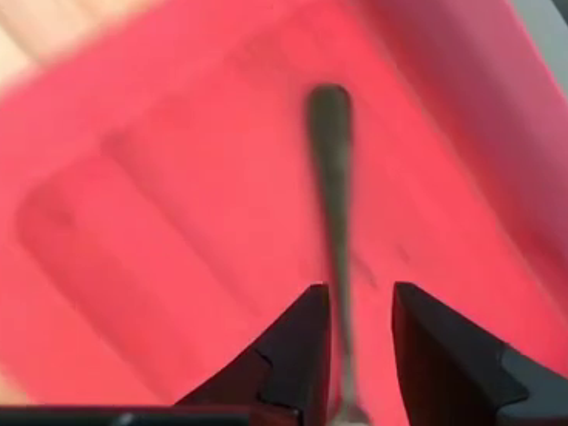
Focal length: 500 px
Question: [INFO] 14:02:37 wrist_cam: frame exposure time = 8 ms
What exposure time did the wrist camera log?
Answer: 8 ms

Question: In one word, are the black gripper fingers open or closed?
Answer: Open

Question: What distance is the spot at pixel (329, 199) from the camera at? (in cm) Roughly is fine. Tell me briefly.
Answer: Roughly 21 centimeters from the viewpoint.

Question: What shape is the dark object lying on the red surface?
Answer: It is long and thin, with a wider rounded end at the top that tapers as it goes down.

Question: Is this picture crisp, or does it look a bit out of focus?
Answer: Blurry and out of focus

